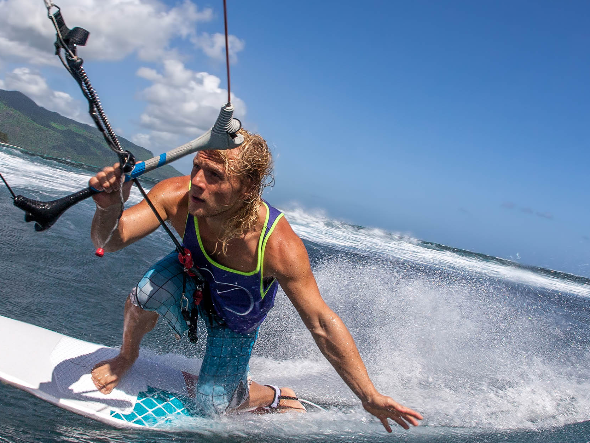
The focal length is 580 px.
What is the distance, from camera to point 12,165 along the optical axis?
102ft

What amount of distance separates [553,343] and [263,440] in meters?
9.02

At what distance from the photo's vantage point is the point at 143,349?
240 inches

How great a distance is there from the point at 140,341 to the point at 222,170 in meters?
2.27

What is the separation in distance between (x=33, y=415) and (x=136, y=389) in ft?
3.00

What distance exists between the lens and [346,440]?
444 centimetres

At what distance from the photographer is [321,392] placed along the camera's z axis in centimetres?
594

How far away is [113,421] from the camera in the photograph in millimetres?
4057

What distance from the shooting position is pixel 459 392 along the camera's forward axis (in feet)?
21.7

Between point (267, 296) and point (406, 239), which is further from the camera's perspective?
point (406, 239)

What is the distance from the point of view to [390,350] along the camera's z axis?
8.25m

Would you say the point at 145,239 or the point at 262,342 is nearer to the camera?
the point at 262,342

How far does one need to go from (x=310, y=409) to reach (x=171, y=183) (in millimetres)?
2395

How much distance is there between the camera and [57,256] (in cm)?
927

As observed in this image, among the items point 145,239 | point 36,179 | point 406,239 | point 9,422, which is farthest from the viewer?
point 406,239

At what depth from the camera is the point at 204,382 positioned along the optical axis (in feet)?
15.1

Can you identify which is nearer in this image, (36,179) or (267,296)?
(267,296)

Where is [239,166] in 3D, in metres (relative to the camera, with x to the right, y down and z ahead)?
(-0.36, -0.34, 3.60)

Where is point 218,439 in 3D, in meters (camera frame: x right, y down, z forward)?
(-0.56, 1.55, 4.10)

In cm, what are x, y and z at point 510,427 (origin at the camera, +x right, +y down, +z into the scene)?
(188, 182, 535)

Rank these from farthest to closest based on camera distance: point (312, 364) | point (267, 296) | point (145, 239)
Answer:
point (145, 239), point (312, 364), point (267, 296)

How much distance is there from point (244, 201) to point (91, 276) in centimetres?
569

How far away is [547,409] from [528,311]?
1256cm
